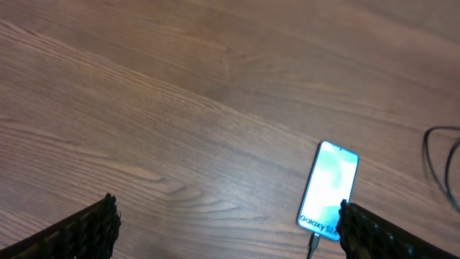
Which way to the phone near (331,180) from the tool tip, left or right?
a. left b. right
b.
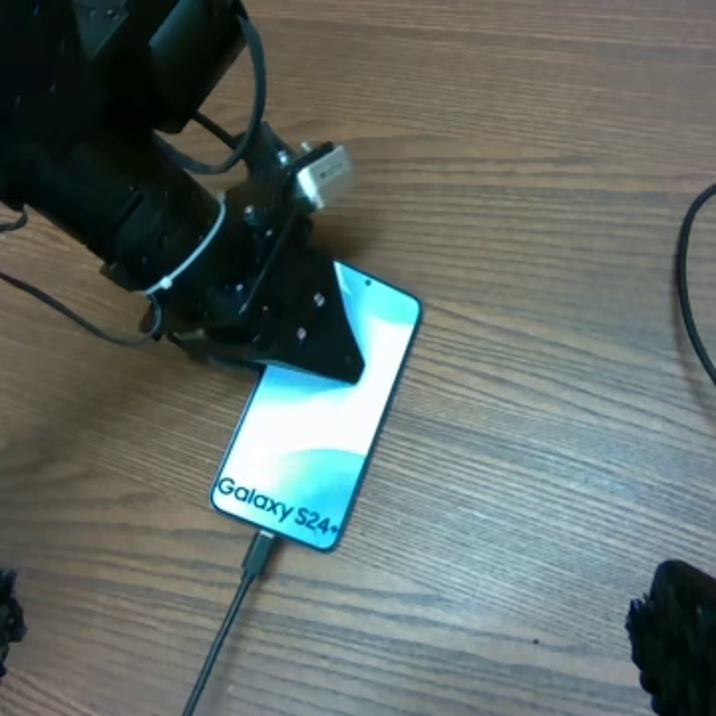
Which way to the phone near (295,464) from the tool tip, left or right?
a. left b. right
a.
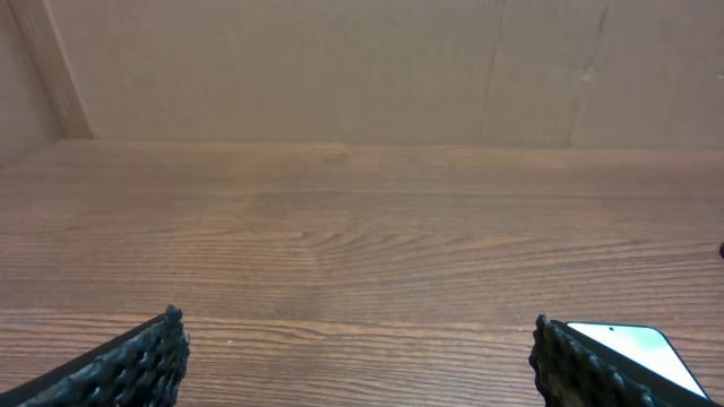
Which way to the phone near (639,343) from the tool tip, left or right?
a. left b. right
b.
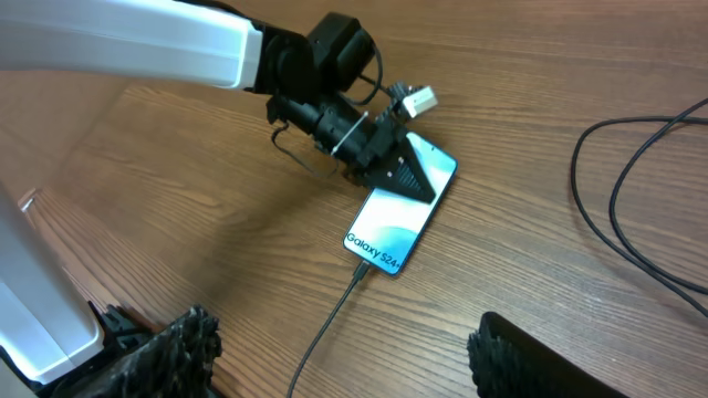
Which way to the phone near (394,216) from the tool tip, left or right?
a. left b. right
b.
